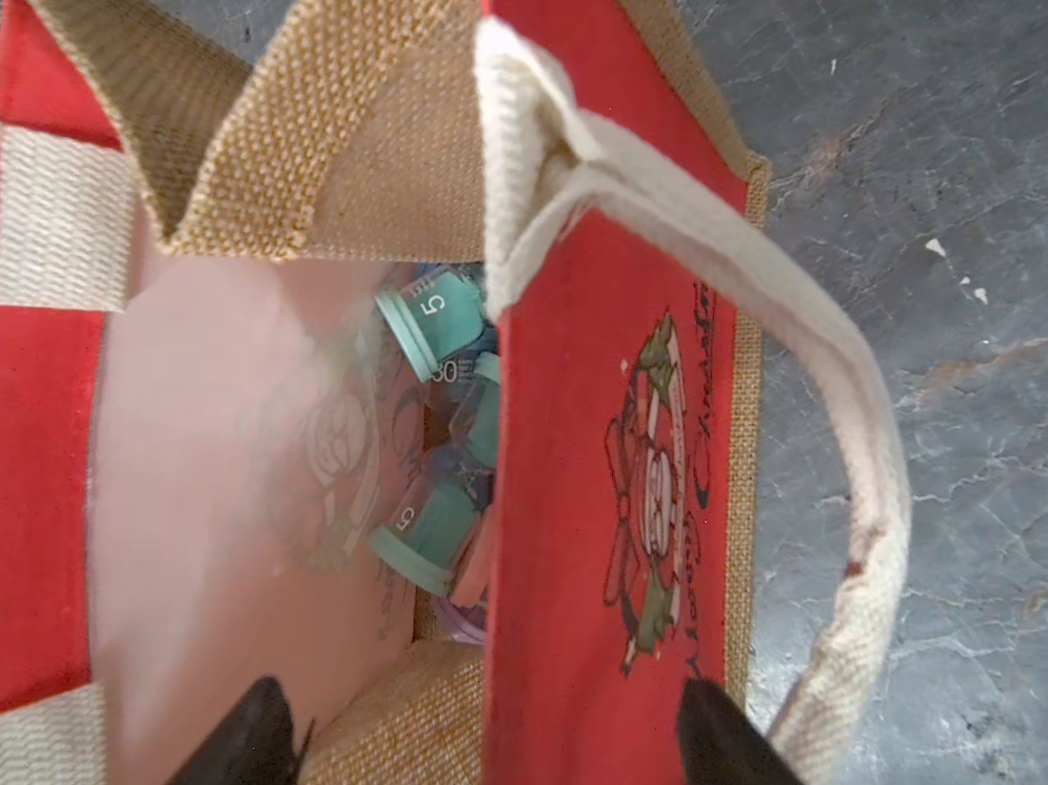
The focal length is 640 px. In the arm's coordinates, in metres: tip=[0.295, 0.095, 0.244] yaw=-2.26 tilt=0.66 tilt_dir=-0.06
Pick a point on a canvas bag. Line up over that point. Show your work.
Canvas bag: at (269, 161)
Going straight down, the gripper lands at: (501, 707)
Offset right in the picture ≈ -0.047 m
Offset up in the picture ≈ 0.083 m
Picture right, in the arm's axes = (cos(yaw), sin(yaw)) = (cos(-2.26), sin(-2.26)) = (-0.636, -0.772)
Picture up, in the arm's axes = (-sin(yaw), cos(yaw)) = (0.772, -0.636)
Move = offset right × picture right + offset up × picture up = -0.047 × (-0.636, -0.772) + 0.083 × (0.772, -0.636) = (0.094, -0.017) m
Goal = tip + move = (0.295, 0.095) + (0.094, -0.017) = (0.389, 0.078) m
Length of the move = √(0.094² + (-0.017)²) = 0.096 m
Lined up already (within 0.02 m)? 0.096 ≥ 0.02, so no
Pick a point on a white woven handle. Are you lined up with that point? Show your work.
White woven handle: at (567, 165)
Going straight down, the gripper lands at: (501, 707)
Offset right in the picture ≈ 0.016 m
Offset up in the picture ≈ 0.070 m
Picture right, in the arm's axes = (cos(yaw), sin(yaw)) = (cos(-2.26), sin(-2.26)) = (-0.636, -0.772)
Picture up, in the arm's axes = (-sin(yaw), cos(yaw)) = (0.772, -0.636)
Move = offset right × picture right + offset up × picture up = 0.016 × (-0.636, -0.772) + 0.070 × (0.772, -0.636) = (0.044, -0.057) m
Goal = tip + move = (0.295, 0.095) + (0.044, -0.057) = (0.339, 0.038) m
Length of the move = √(0.044² + (-0.057)²) = 0.072 m
Lined up (within 0.02 m)? 0.072 ≥ 0.02, so no
